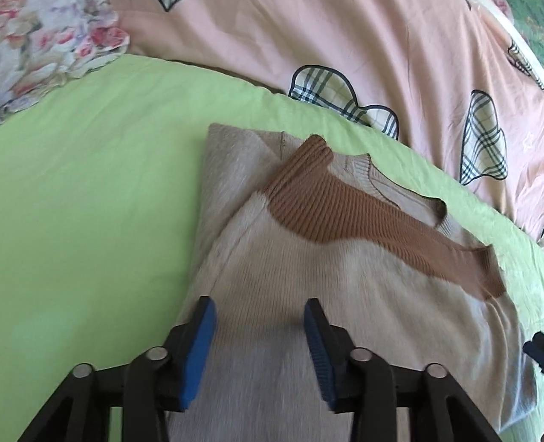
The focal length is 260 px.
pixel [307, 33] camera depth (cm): 29.0
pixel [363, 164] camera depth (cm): 29.4
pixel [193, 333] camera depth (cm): 8.5
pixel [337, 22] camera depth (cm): 27.6
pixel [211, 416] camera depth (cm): 9.5
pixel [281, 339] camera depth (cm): 12.7
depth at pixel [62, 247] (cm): 12.7
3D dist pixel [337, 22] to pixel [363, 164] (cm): 20.6
